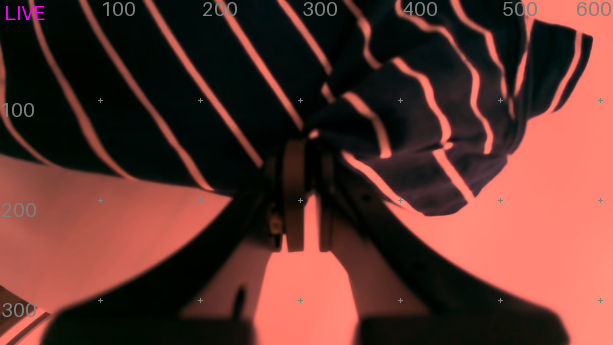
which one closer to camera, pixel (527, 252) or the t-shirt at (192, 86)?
the t-shirt at (192, 86)
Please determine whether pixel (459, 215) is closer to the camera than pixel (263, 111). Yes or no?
no
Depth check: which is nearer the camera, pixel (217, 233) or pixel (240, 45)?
pixel (217, 233)
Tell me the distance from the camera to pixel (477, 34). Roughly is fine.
130 mm
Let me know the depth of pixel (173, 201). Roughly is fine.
140 mm
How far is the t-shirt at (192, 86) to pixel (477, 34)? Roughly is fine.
143 mm
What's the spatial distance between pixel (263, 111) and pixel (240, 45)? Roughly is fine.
33 mm
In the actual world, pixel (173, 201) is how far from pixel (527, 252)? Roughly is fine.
213 mm
